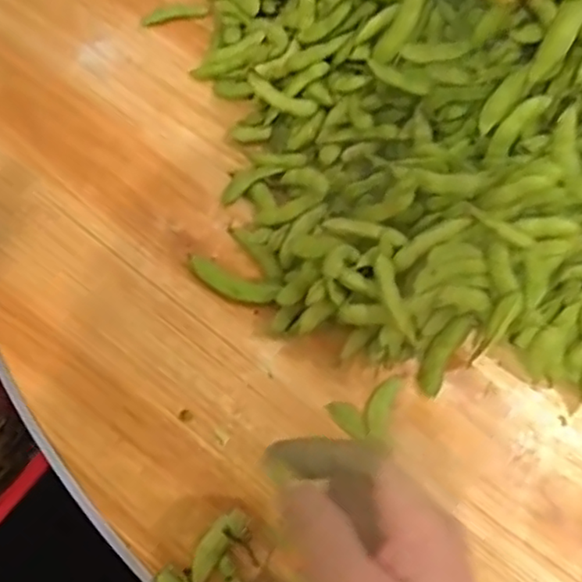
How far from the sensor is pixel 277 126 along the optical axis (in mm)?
452

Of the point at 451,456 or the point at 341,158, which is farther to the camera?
the point at 341,158

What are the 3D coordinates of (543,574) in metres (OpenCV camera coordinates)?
(0.136, 0.155, 0.361)

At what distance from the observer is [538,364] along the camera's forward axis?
15.77 inches

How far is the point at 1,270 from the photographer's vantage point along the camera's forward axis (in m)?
0.40

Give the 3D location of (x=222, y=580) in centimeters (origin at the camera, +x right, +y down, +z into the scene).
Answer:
(-3.8, 15.3, 33.1)

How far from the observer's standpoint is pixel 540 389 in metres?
0.41

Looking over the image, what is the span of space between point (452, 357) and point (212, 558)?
0.19m

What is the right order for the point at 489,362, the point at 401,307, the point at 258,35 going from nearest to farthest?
1. the point at 401,307
2. the point at 489,362
3. the point at 258,35

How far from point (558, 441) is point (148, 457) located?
9.58 inches

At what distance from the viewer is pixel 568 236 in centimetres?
37.7

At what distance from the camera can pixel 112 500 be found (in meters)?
0.35

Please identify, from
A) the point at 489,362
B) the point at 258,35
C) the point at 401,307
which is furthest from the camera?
the point at 258,35

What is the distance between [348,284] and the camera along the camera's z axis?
0.36 meters

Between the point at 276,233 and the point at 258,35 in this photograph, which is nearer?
the point at 276,233

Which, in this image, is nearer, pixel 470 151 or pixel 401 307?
pixel 401 307

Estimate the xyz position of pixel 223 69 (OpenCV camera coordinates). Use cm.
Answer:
(-5.3, -16.6, 46.7)

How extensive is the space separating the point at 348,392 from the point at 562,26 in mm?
245

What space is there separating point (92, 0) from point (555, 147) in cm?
38.6

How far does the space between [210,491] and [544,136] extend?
0.29 m

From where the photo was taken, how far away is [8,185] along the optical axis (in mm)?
420

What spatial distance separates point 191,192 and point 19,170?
0.400 ft

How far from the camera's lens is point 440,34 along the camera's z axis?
0.42 meters
